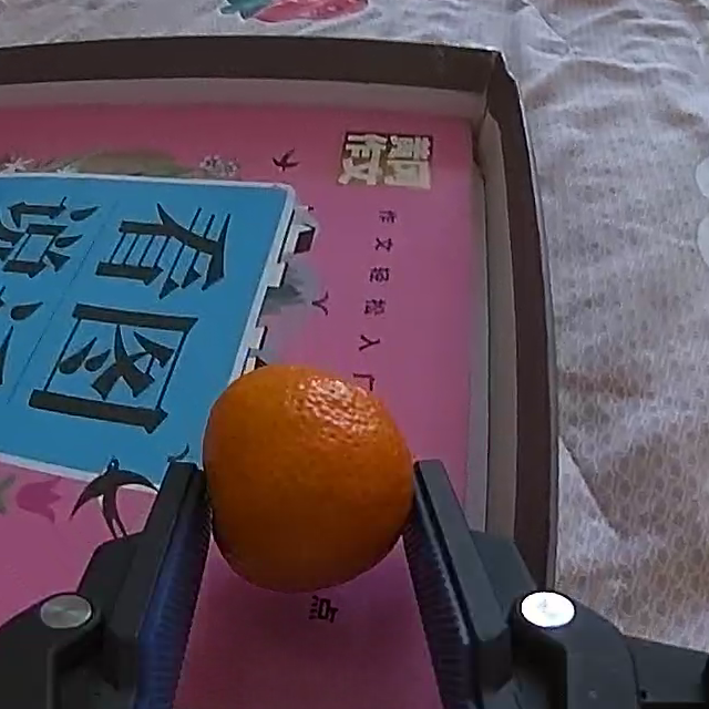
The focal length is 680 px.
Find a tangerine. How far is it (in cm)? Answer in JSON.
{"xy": [306, 459], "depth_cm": 10.1}
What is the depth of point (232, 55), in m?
0.251
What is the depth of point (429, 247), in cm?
19.9
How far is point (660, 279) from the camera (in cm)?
19.2
